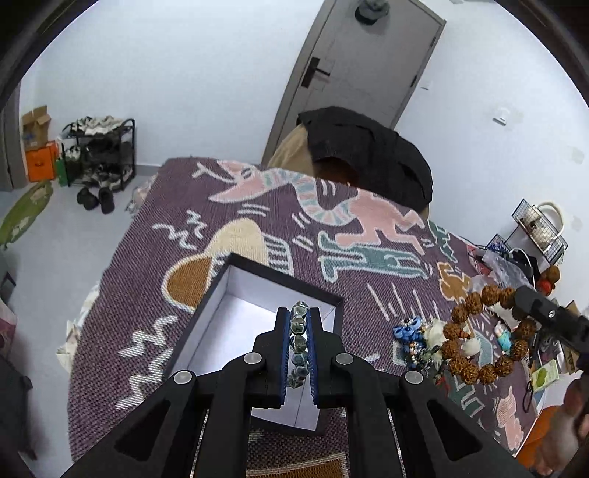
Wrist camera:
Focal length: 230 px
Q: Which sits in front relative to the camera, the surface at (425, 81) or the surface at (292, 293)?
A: It looks like the surface at (292, 293) is nearer.
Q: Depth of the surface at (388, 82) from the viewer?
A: The camera is 46.9 in from the surface at (388, 82).
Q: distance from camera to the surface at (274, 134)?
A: About 56.9 in from the camera.
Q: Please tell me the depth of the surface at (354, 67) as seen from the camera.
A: Roughly 43.8 in.
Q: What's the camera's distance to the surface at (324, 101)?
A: I'd estimate 51.2 in.
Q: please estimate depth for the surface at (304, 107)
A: That's 52.1 in.
